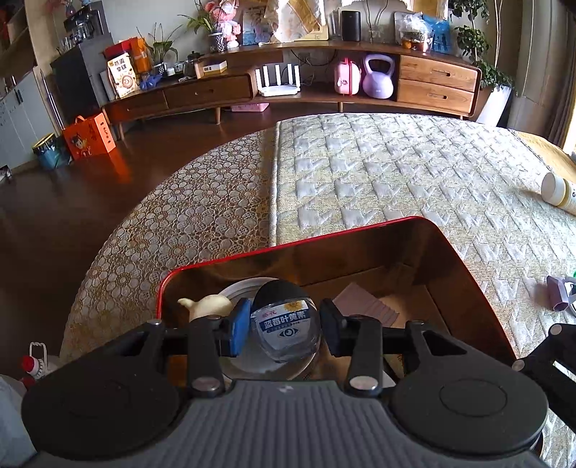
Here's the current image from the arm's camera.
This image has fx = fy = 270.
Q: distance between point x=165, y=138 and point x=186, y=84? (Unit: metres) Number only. 0.40
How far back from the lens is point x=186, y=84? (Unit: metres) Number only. 1.36
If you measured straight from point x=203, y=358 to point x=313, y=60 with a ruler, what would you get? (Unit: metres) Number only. 1.86
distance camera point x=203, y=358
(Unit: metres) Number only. 0.07
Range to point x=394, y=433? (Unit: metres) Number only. 0.04
